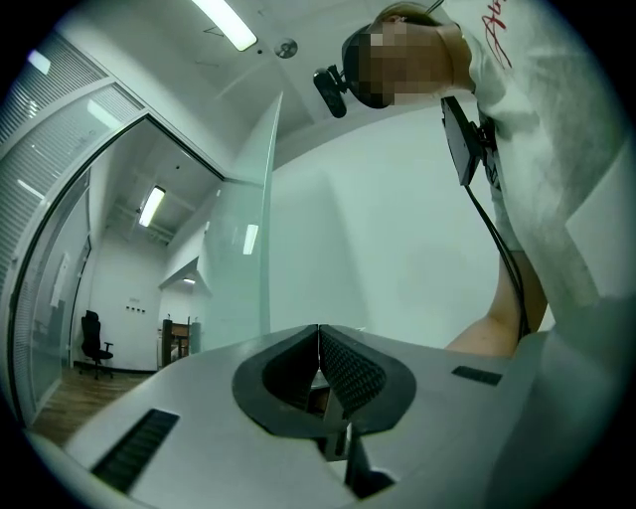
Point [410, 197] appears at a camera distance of 65 cm.
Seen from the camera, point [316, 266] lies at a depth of 75 cm.
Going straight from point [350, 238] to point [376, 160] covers 56 cm.
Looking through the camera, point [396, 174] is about 72 cm away.
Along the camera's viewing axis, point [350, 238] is 73 cm out.
